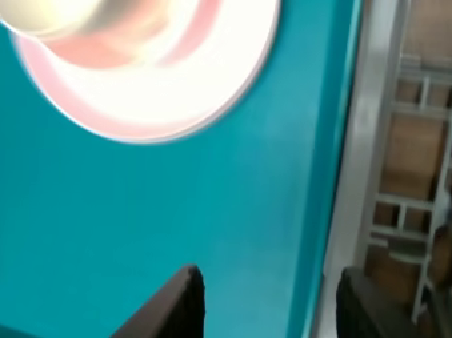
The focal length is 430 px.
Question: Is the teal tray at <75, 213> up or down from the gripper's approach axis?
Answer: down

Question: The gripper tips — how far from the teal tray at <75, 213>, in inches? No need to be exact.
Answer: 11 in

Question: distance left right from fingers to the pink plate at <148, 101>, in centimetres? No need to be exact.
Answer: left by 8 cm

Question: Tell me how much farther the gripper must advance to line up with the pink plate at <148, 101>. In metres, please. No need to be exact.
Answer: 0.19 m

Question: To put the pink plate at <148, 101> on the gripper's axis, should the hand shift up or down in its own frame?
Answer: down

